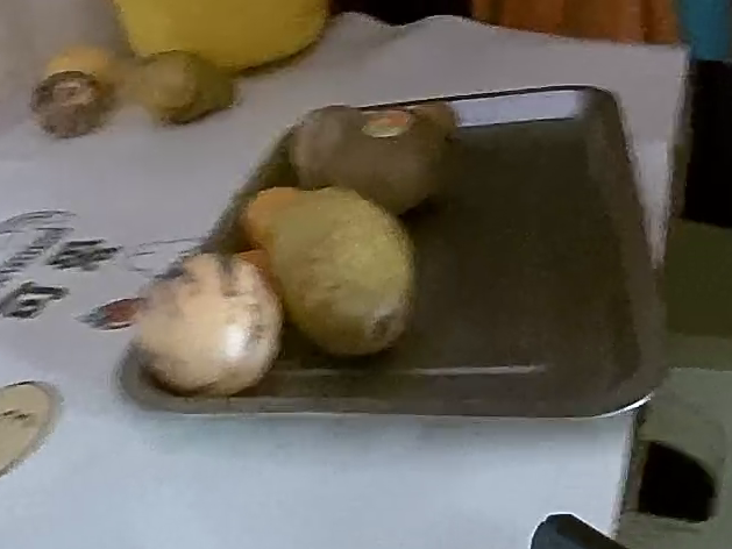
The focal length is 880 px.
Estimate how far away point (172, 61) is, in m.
0.59
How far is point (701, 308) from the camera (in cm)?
75.3
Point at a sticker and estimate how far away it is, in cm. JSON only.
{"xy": [386, 122], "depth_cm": 41.1}
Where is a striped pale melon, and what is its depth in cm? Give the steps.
Pixel: (208, 321)
Endpoints: (134, 319), (281, 331)
Size in the image = sqrt((281 - 134)^2 + (331 - 319)^2) = 147 px
Real size: about 5.5 cm
Distance from the camera = focal length * real size / size in the image = 880 * 5.5 / 147 = 32.9 cm
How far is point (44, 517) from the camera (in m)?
0.29
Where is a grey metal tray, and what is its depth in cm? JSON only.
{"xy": [566, 254], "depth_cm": 36.6}
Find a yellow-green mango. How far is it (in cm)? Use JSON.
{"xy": [345, 269], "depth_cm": 31.6}
